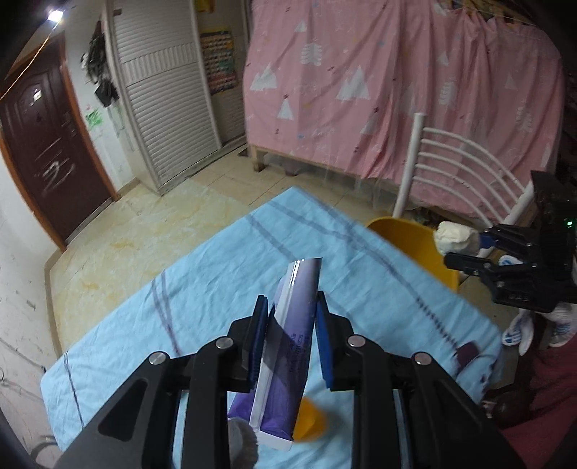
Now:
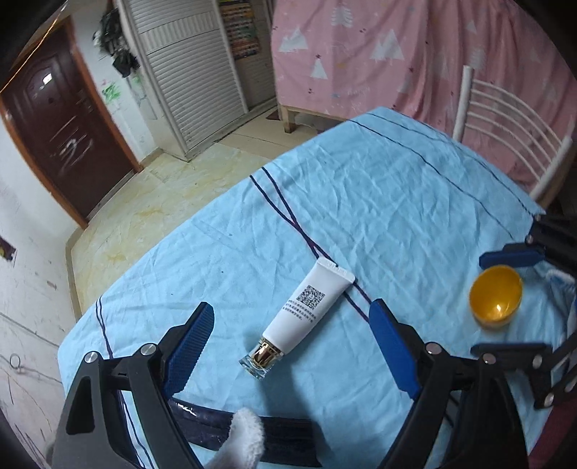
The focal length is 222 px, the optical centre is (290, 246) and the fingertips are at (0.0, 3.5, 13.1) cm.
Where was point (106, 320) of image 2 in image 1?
[70, 369]
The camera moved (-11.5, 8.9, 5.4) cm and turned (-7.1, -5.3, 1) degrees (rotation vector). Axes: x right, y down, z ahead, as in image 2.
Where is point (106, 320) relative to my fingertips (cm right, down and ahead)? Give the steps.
Same point in image 1: (70, 369)
Lens distortion: too large to triangulate
Depth ≈ 14.5 cm
Right of the camera ≈ -17.2 cm
Down from the camera ≈ 6.9 cm
Offset = (right, down, depth) - fingertips = (-17.2, 6.9, 14.5) - (0.0, 3.5, 13.1) = (-17.2, 3.4, 1.4) cm
Between the fingers? no
